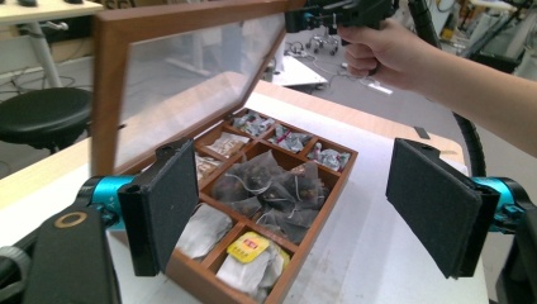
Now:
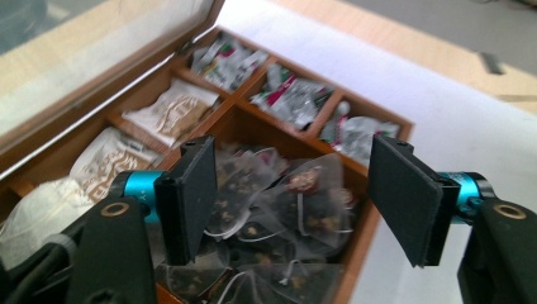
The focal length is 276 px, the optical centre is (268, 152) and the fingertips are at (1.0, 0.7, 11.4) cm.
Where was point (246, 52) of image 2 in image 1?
[262, 119]
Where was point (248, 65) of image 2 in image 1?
[264, 125]
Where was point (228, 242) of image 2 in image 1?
[260, 198]
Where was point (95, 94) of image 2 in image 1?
[186, 136]
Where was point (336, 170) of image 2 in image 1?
[314, 169]
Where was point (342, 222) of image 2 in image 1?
[319, 192]
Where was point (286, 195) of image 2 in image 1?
[289, 178]
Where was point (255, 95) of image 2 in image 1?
[269, 138]
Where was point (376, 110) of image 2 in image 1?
[337, 146]
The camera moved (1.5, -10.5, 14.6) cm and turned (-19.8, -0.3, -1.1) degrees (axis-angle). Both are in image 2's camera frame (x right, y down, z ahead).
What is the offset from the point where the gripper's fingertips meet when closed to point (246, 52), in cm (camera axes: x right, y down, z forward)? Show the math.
Same point in image 1: (262, 119)
Lens distortion: small
Without the rotation = (262, 119) rotated by (19.8, 0.3, 1.1) degrees = (265, 14)
Shift in y = 14 − 52 = -38 px
Pixels from centre = 14 − 152 = -138 px
Depth = (focal length × move down − pixels from centre × move ahead) / shift = (276 × (-10.5) − (-138) × 14.6) / (-38) = (-2898 − (-2014.8)) / (-38) = -883.2 / (-38) = 23.2 cm
Right of the camera = (x − centre x) × depth / focal length = (246 − 268) × 23.2 / 276 = -1.8 cm
Down from the camera = (y − centre y) × depth / focal length = (52 − 152) × 23.2 / 276 = -8.4 cm
Offset = (right, down, depth) − fingertips = (-1.8, -8.4, 23.2) − (1.0, 0.7, 11.4) = (-2.8, -9.1, 11.8) cm
If I closed now, would that point be between the fingertips? no
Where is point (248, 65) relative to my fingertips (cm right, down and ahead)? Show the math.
Same point in image 1: (264, 125)
Lens distortion: small
Without the rotation = (264, 125) rotated by (19.8, 0.3, 1.1) degrees = (267, 21)
Shift in y = 21 − 65 = -44 px
Pixels from centre = 21 − 152 = -131 px
Depth = (focal length × move down − pixels from centre × move ahead) / shift = (276 × (-10.5) − (-131) × 14.6) / (-44) = (-2898 − (-1912.6)) / (-44) = -985.4 / (-44) = 22.4 cm
Right of the camera = (x − centre x) × depth / focal length = (248 − 268) × 22.4 / 276 = -1.6 cm
Down from the camera = (y − centre y) × depth / focal length = (65 − 152) × 22.4 / 276 = -7.1 cm
Offset = (right, down, depth) − fingertips = (-1.6, -7.1, 22.4) − (1.0, 0.7, 11.4) = (-2.6, -7.8, 11.0) cm
If I closed now, would that point be between the fingertips? no
